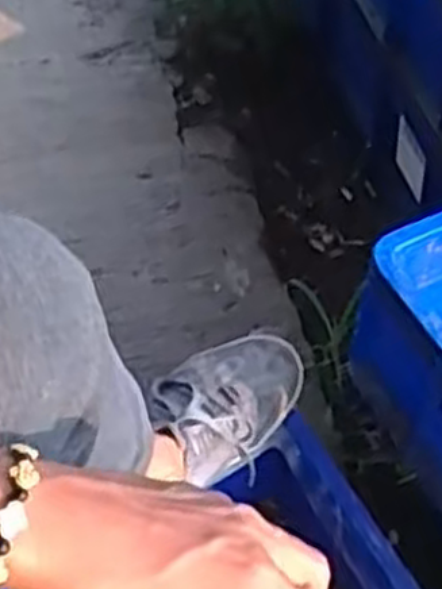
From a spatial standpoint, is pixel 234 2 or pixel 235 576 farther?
pixel 234 2

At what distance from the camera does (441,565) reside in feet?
3.404

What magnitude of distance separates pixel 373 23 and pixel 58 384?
1.005m

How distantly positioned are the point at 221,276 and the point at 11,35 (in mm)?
548

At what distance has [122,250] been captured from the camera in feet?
4.222

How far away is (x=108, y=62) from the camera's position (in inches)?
58.84

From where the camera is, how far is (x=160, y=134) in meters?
1.427

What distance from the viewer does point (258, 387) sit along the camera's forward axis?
885mm

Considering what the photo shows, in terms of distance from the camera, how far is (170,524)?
0.377 metres

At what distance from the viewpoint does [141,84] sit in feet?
4.858

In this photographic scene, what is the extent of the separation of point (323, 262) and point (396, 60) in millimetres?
283

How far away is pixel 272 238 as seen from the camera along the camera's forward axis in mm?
1313

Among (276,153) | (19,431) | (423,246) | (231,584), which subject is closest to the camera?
(231,584)

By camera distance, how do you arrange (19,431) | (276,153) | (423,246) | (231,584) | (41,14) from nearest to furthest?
(231,584), (19,431), (423,246), (276,153), (41,14)

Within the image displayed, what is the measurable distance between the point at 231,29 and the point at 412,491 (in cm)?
81.7

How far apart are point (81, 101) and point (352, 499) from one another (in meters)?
0.785

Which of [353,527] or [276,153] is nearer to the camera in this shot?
[353,527]

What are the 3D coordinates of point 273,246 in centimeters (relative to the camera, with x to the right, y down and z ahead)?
(7.0, -6.3, 130.1)

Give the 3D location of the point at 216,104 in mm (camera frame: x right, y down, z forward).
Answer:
(-5, -283, 1470)

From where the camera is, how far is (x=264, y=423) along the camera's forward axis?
2.890 feet

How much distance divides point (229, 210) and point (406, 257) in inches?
21.01

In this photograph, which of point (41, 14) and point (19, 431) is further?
point (41, 14)

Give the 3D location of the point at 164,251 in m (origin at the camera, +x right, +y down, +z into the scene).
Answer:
(-0.073, -0.056, 1.295)
